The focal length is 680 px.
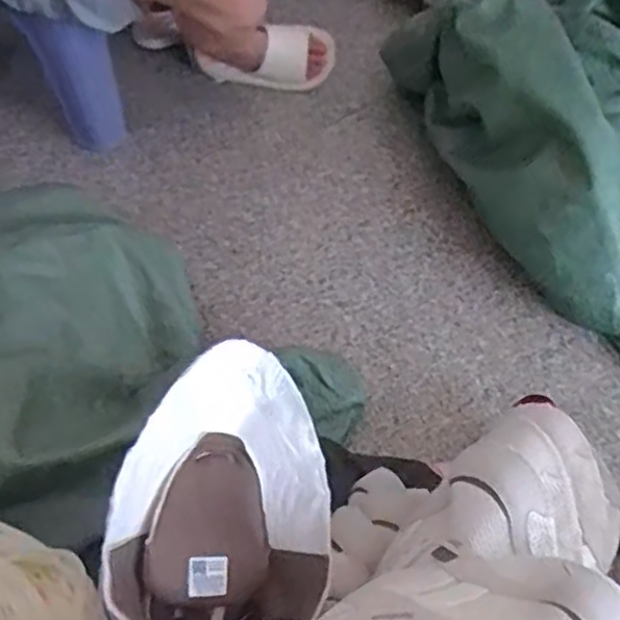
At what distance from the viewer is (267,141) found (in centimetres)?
132.6

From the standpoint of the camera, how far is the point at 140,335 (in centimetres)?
89.6

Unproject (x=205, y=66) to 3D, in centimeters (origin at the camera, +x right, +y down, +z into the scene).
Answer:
(-20.2, -47.2, 141.4)

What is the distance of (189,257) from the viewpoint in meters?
1.166

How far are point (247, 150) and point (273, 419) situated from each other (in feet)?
2.991

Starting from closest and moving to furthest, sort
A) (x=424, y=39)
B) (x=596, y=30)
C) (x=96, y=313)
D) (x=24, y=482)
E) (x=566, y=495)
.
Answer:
(x=566, y=495), (x=24, y=482), (x=96, y=313), (x=596, y=30), (x=424, y=39)

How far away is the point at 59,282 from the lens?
2.849ft

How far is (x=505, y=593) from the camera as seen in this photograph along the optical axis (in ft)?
1.309

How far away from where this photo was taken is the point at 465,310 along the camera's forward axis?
110.1 cm

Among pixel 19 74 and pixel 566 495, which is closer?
pixel 566 495

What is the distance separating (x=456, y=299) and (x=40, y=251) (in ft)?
2.053

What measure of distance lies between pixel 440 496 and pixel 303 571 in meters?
0.117

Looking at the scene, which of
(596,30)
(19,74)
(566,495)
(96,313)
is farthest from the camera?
(19,74)

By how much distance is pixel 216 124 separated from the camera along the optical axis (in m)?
1.345

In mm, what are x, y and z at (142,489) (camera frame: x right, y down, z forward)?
(-107, 114, 428)

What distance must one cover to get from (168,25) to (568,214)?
906 millimetres

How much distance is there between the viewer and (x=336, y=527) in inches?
20.89

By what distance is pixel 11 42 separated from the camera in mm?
1356

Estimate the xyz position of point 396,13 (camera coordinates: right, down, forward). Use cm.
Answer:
(19.2, -64.3, 156.9)

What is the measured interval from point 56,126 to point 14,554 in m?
1.010

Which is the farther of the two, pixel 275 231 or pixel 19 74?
pixel 19 74

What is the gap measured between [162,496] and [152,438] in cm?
5.1

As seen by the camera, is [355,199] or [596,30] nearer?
[596,30]
